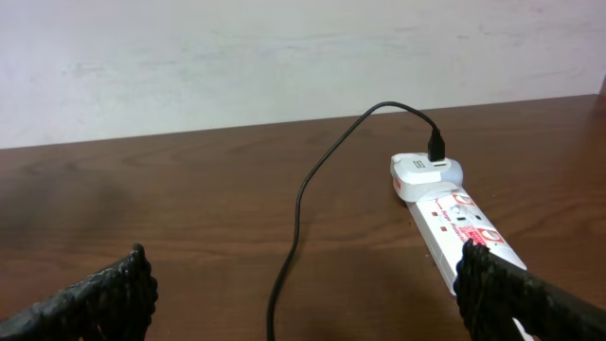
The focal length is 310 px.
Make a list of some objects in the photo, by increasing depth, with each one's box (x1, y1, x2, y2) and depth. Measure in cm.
- white power strip: [406, 188, 533, 341], 30.6 cm
- black USB cable: [266, 101, 445, 341], 33.2 cm

